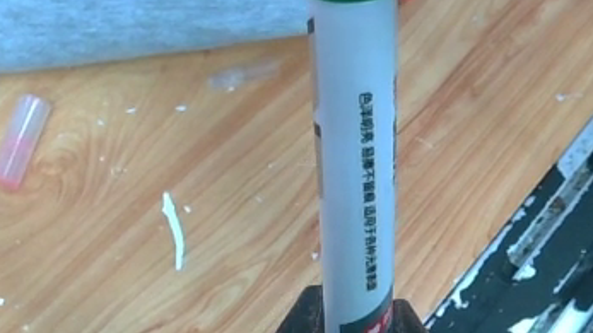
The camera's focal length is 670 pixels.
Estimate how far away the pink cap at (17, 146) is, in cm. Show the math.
Real size: about 4.0 cm
Edges: (1, 187), (38, 97)
Size in pixels = sqrt((38 - 1)^2 + (187 - 97)^2) = 97 px
Distance = focal length * real size / size in pixels = 670 * 4.0 / 97 = 27.6 cm
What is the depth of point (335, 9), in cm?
7.8
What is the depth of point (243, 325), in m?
0.286
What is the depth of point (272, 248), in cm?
29.5
